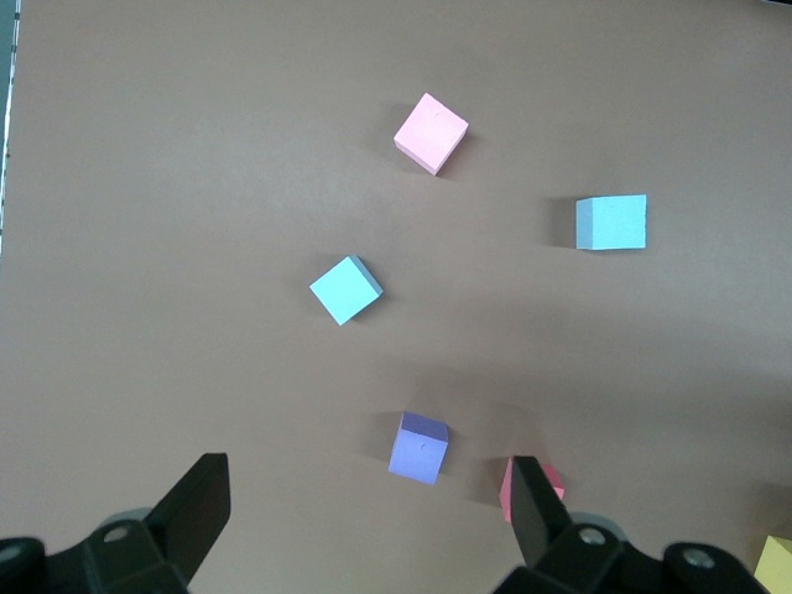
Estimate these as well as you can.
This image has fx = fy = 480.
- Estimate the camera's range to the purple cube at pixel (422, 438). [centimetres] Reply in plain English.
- Relative to the camera, the purple cube at pixel (422, 438) sits at a depth of 59.0 centimeters.
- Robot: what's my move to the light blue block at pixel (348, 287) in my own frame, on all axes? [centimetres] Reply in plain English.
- The fingertips will meet the light blue block at pixel (348, 287) after a gripper-frame move of 5.1 centimeters to the left, 4.4 centimeters up and 41.1 centimeters forward.
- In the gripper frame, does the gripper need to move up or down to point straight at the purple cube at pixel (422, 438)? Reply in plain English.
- For pointing at the purple cube at pixel (422, 438), the required vertical shift in the tool frame is down.
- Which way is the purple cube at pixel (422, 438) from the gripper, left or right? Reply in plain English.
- To bring the tool in line with the purple cube at pixel (422, 438), nudge it right.
